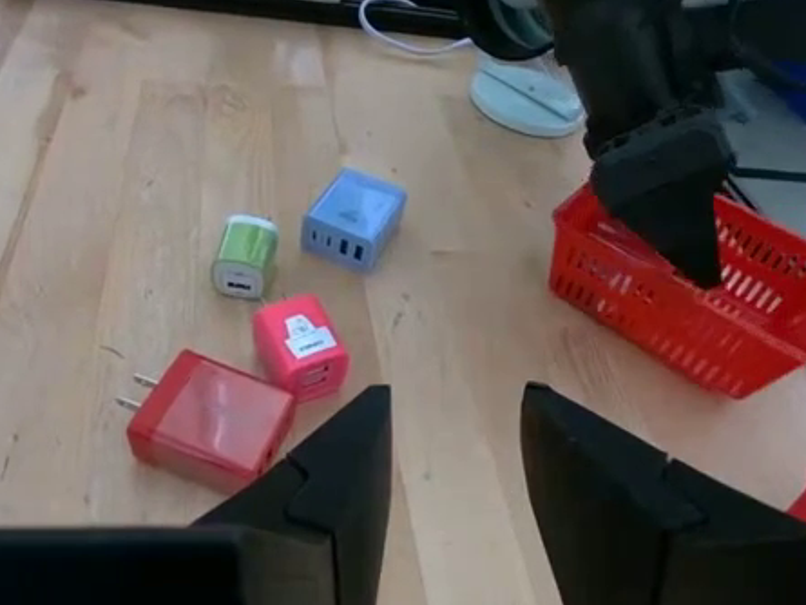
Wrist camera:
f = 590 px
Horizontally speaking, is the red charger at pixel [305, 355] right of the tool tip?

Nope

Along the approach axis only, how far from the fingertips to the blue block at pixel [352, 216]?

About 23.3 centimeters along the axis.

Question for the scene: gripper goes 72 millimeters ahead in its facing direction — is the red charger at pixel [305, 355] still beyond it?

Yep

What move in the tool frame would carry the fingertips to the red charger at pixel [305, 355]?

Using the gripper's own axes, the move from the fingertips to the red charger at pixel [305, 355] is 5.2 centimeters left, 5.5 centimeters down and 13.7 centimeters forward.

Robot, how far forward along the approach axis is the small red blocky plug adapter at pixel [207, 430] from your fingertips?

About 10.2 centimeters.

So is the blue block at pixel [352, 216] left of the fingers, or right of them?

left

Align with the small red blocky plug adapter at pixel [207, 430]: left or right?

It's left for the small red blocky plug adapter at pixel [207, 430].

